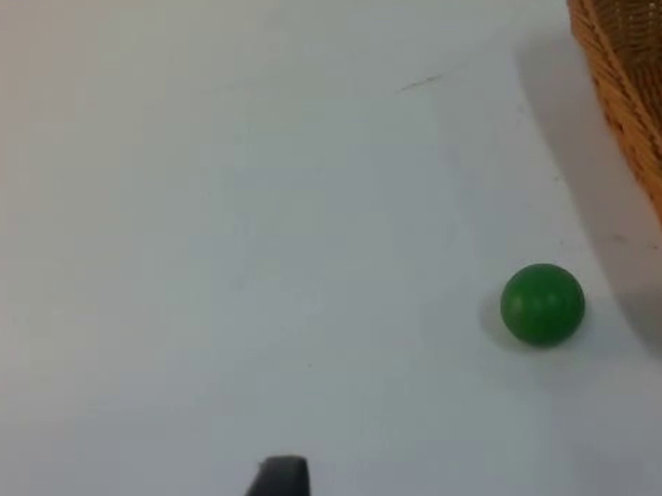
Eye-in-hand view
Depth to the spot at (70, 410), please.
Roughly 45.8 centimetres.
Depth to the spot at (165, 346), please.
Roughly 48.2 centimetres.
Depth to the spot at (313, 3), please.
Roughly 70.8 centimetres.
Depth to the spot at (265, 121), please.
Roughly 61.1 centimetres.
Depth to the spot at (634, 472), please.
Roughly 42.1 centimetres.
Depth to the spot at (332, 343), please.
Roughly 47.9 centimetres.
